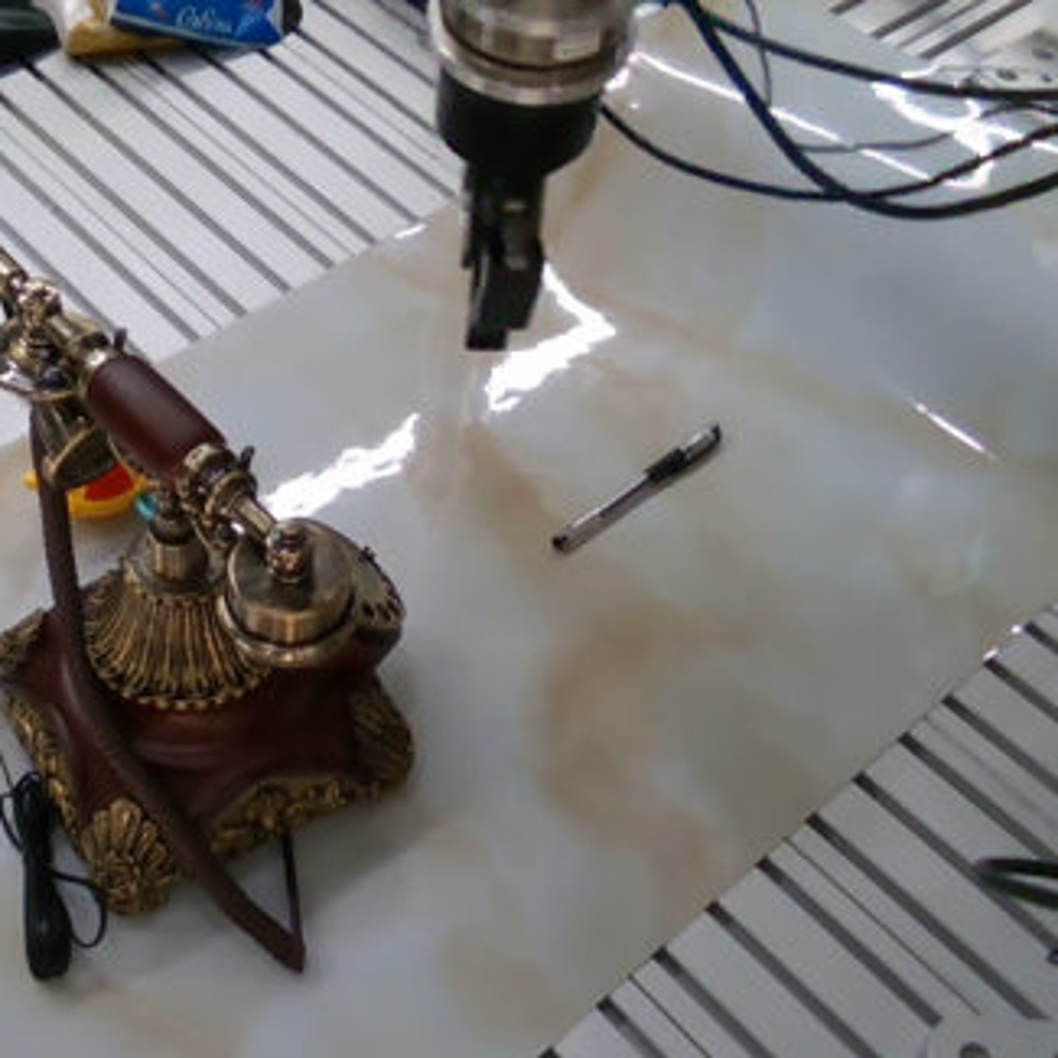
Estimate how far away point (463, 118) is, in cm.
65.4
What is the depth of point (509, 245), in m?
0.672
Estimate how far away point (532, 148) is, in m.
0.656
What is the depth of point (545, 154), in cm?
66.0
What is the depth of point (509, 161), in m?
0.662
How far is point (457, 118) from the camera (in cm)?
65.8
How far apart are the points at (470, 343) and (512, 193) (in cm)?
10.4
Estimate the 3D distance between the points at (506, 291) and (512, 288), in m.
0.003
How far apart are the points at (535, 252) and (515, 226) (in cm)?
1.6
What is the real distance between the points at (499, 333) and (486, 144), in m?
0.115
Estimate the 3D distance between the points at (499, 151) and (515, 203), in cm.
3.0
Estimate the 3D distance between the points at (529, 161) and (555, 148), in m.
0.012
